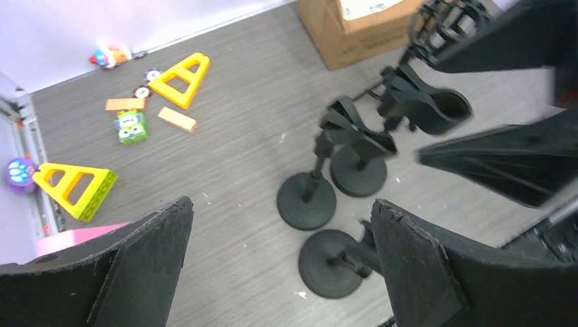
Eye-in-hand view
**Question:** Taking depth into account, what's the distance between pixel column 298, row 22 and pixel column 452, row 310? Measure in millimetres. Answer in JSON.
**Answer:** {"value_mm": 739}

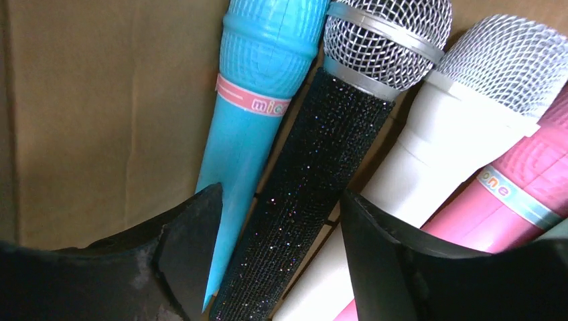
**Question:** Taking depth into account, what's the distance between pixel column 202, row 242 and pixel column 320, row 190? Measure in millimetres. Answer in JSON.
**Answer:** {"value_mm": 56}

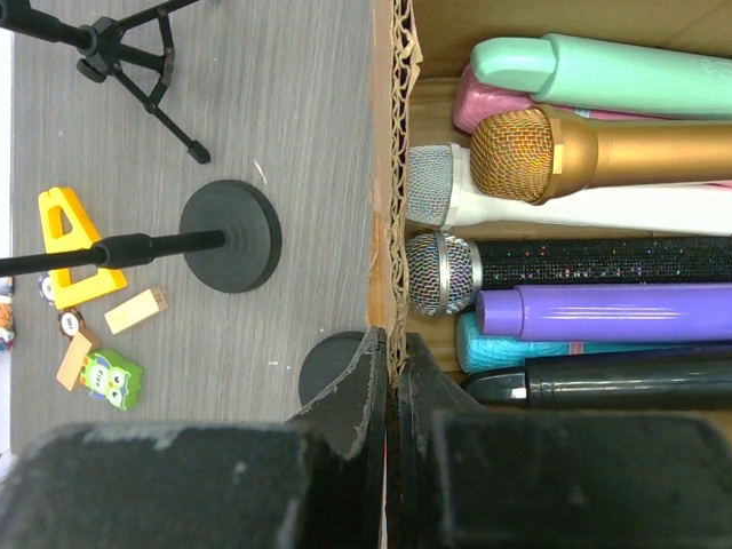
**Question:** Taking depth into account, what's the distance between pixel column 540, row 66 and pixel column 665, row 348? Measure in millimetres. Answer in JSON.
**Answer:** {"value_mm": 165}

